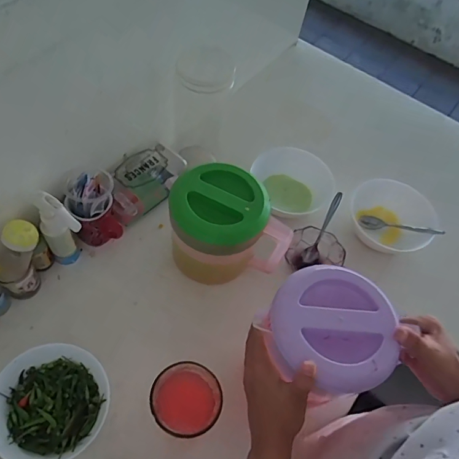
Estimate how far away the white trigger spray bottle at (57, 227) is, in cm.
58.0
